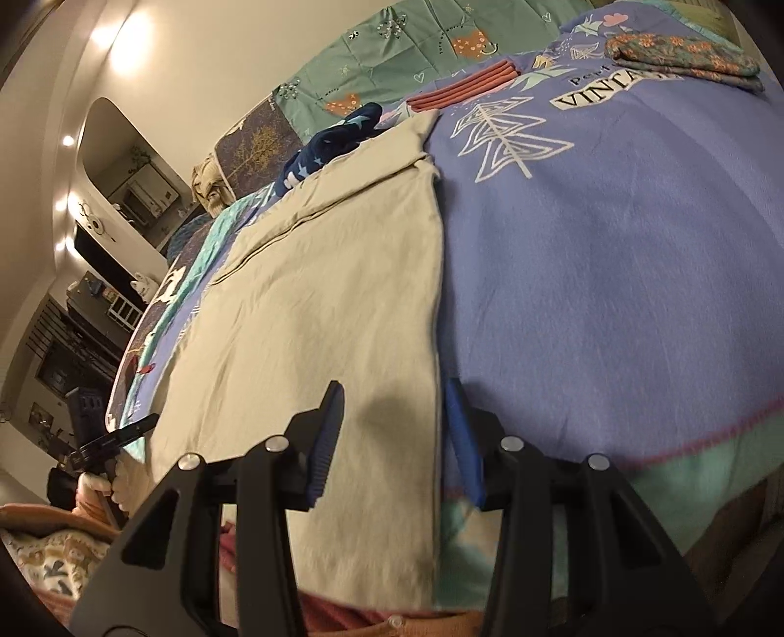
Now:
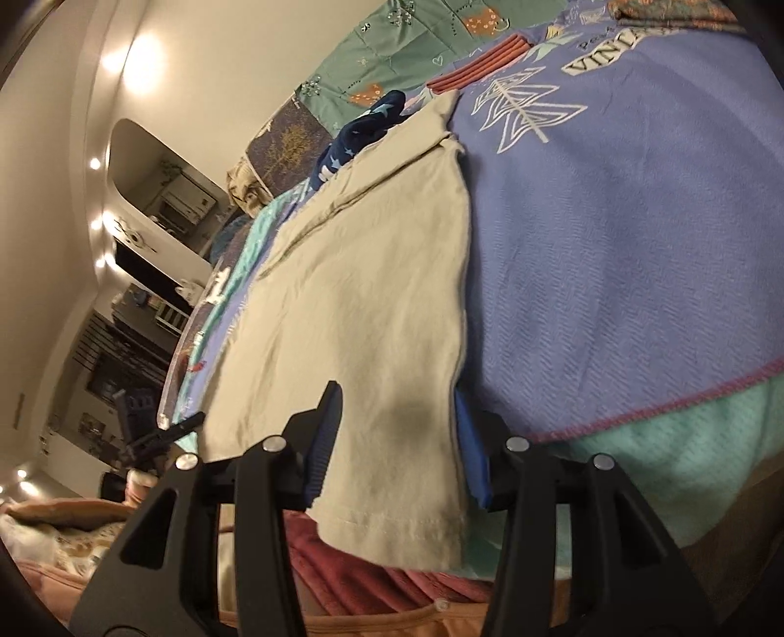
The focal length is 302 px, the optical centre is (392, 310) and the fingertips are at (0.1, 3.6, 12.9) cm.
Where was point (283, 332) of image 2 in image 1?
[237, 348]
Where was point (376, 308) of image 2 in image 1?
[338, 338]
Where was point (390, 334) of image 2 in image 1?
[353, 371]
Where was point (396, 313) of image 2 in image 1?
[359, 346]
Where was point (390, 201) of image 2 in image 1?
[358, 220]
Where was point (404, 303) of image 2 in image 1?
[369, 336]
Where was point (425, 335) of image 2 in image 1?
[392, 377]
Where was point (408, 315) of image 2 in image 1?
[373, 351]
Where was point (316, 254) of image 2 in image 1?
[276, 266]
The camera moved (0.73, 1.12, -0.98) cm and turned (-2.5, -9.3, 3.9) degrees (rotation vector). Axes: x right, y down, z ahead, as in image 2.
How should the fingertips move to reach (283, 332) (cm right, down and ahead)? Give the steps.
In image 1: (237, 348)
Lens distortion: too large to triangulate
Estimated depth ≈ 27.0 cm
Right of the camera ≈ -10.2 cm
Down from the camera ≈ 2.1 cm
From the fingertips = (right, down, depth) - fingertips = (-10.2, 2.1, 27.0) - (0.1, 3.6, 12.9) = (-10.3, -1.5, 14.1) cm
Would the fingertips close on that exact spot? no
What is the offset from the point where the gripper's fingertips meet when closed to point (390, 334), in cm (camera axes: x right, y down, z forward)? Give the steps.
In image 1: (353, 371)
Lens distortion: small
With the camera's turn undone = (353, 371) rotated by (2.5, 9.3, -3.9) degrees = (406, 358)
Disparity in y = 358 - 334 = 24 px
Pixels from centre = 358 - 310 = 48 px
Depth = (focal length · move down - pixels from centre · move ahead) / disparity = (302 · 1.12 - 48 · (-0.98)) / 24 = (338.24 - (-47.04)) / 24 = 385.28 / 24 = 16.1 cm
Right of the camera = (x - centre x) · depth / focal length = (390 - 392) · 16.1 / 302 = -0.1 cm
Down from the camera = (y - centre y) · depth / focal length = (334 - 310) · 16.1 / 302 = 1.3 cm
From the fingertips = (right, down, depth) - fingertips = (-0.1, 1.3, 16.1) - (0.1, 3.6, 12.9) = (-0.2, -2.3, 3.2) cm
Would the fingertips close on that exact spot? no
